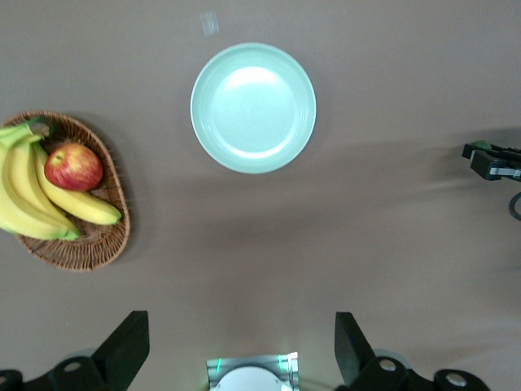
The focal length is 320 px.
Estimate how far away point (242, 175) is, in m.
0.55
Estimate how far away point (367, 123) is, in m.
0.53
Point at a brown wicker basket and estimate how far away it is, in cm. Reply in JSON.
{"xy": [102, 236], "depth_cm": 56.9}
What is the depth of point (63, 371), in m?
0.10
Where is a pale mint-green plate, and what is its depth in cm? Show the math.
Location: (253, 107)
Opposite edges: (253, 43), (253, 173)
Size in the image = 173 - 43 = 130 px
Physical size ≈ 19.9 cm
Distance from the camera = focal length · physical size / size in the image = 320 · 19.9 / 130 = 49.0 cm
